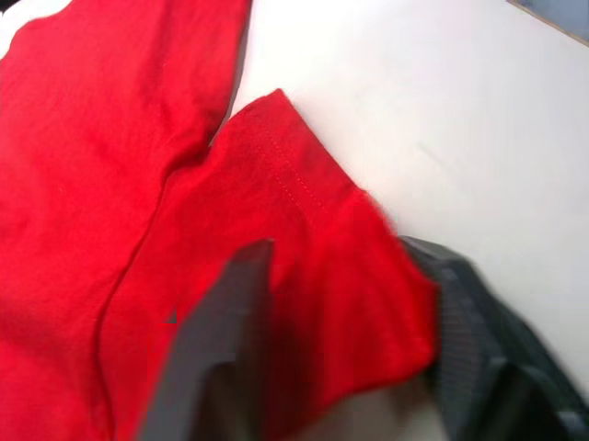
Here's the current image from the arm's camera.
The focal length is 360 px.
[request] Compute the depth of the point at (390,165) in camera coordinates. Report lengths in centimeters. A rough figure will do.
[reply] Around 12 cm
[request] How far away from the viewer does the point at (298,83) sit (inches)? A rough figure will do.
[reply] Around 6 in
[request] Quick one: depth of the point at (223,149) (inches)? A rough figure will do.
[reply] Around 5 in
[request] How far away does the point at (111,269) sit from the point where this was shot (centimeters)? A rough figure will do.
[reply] Around 12 cm
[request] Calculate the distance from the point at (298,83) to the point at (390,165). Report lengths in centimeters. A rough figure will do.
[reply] Around 7 cm
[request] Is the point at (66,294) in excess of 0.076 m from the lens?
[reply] Yes
